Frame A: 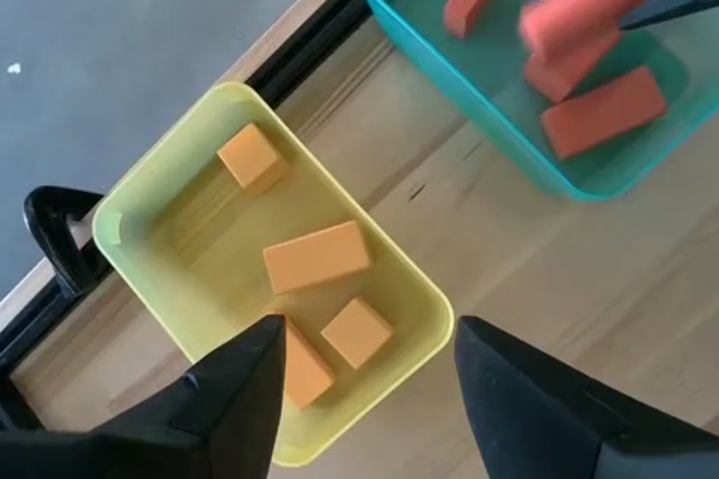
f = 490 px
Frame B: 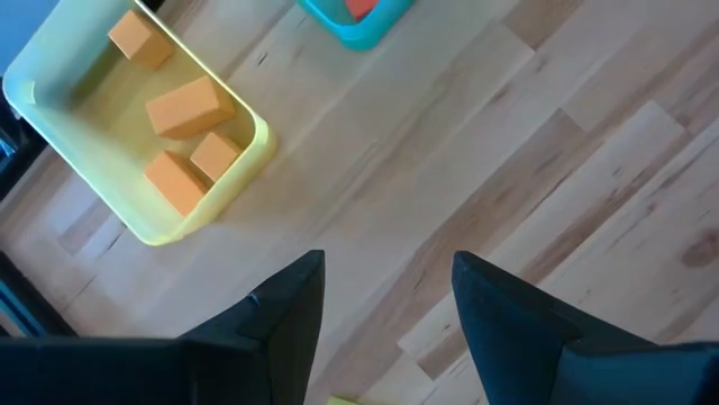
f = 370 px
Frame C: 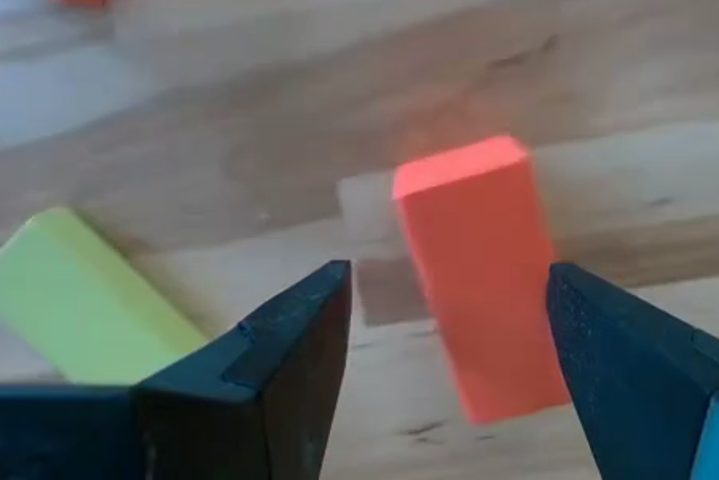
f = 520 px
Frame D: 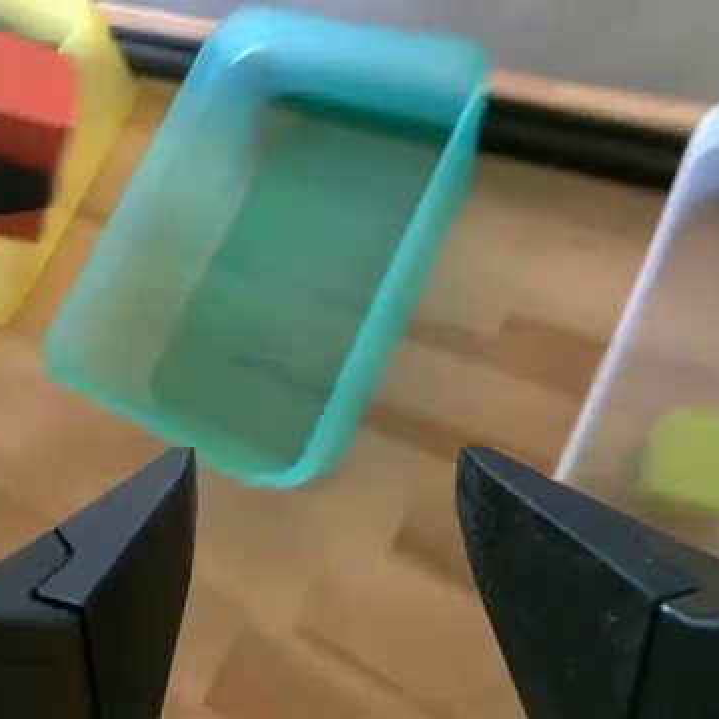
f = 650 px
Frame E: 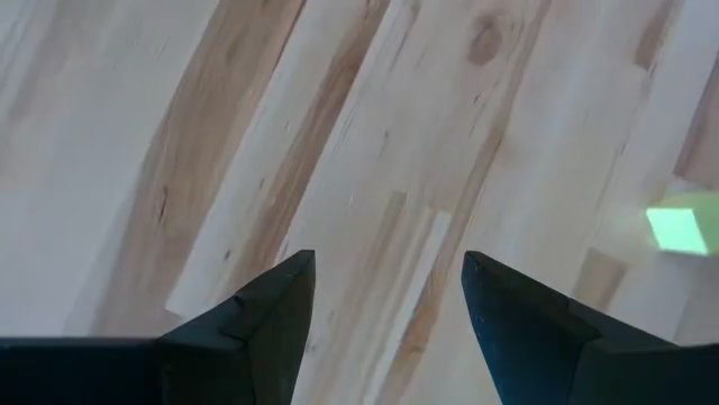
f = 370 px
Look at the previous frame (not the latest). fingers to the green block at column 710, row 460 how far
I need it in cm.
~16.9 centimetres.
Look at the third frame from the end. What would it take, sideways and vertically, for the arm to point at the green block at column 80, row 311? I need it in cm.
Left 9.8 centimetres, then down 2.0 centimetres.
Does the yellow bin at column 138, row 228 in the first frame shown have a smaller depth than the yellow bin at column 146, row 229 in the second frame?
No.
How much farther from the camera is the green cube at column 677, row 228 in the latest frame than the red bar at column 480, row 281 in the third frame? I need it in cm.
11.1 centimetres.
